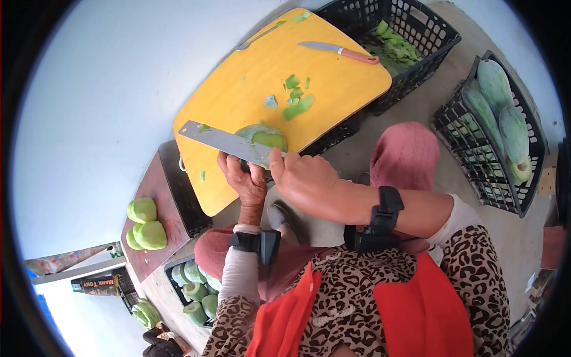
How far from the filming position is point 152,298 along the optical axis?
145.4cm

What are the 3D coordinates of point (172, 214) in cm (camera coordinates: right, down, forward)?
(-45.8, 11.8, 58.3)

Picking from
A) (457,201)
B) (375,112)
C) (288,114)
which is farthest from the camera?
(375,112)

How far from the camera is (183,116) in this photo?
0.523m

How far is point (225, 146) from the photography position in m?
0.310

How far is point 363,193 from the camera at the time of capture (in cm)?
22.6

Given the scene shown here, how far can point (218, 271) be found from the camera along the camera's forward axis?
338 millimetres

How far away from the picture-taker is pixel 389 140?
0.978ft

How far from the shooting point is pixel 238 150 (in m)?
0.307

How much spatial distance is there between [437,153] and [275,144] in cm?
32.3

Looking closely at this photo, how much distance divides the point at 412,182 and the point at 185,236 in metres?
0.689

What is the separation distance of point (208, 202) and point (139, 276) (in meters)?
1.096

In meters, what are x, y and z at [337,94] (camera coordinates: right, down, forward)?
(0.096, -0.192, 0.351)

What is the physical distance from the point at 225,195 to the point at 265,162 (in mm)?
208

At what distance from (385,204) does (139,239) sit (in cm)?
82.8

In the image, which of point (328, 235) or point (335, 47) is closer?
point (335, 47)

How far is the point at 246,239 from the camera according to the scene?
12.97 inches

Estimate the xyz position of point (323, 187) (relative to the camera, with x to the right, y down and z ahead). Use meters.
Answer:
(0.041, 0.005, 0.242)

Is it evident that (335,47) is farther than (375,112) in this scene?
No

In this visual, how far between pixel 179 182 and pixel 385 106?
988 mm

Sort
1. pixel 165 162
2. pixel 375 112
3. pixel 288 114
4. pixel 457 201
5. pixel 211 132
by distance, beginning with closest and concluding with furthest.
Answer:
1. pixel 457 201
2. pixel 211 132
3. pixel 288 114
4. pixel 375 112
5. pixel 165 162

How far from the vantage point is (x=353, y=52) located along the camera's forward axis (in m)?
0.330

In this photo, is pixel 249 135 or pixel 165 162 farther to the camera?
pixel 165 162
